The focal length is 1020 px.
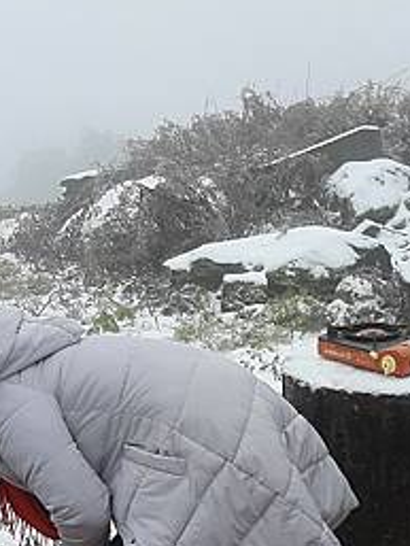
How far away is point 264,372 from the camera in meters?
5.91

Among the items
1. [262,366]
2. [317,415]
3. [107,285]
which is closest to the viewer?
[317,415]

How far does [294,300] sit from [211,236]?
2394mm

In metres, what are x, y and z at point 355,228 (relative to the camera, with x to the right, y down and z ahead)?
(1.40, -0.41, 9.51)

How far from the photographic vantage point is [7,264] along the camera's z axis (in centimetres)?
1056

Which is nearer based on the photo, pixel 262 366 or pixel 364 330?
pixel 364 330

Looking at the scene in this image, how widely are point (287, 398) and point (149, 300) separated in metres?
5.55

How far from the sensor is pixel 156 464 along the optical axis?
7.73 feet

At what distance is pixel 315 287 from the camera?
7.75 metres

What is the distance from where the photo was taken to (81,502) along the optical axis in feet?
7.57

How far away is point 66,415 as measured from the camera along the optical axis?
240 centimetres

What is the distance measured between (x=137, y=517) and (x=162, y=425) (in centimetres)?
22

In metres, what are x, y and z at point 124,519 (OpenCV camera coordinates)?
(-0.19, 0.58, 2.36)

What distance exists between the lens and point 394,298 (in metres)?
7.10

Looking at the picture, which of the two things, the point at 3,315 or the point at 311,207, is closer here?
the point at 3,315

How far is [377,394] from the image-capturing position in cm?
283

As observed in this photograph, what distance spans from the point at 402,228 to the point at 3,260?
166 inches

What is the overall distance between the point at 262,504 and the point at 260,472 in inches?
3.0

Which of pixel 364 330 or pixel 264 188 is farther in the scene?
pixel 264 188

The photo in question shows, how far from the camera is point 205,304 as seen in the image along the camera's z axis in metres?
8.08

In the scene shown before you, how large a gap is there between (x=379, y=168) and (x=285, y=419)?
25.8 feet

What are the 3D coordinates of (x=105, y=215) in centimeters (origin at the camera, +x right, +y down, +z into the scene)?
(-97, -55, 1026)

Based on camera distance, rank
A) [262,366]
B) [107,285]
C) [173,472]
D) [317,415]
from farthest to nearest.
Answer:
1. [107,285]
2. [262,366]
3. [317,415]
4. [173,472]
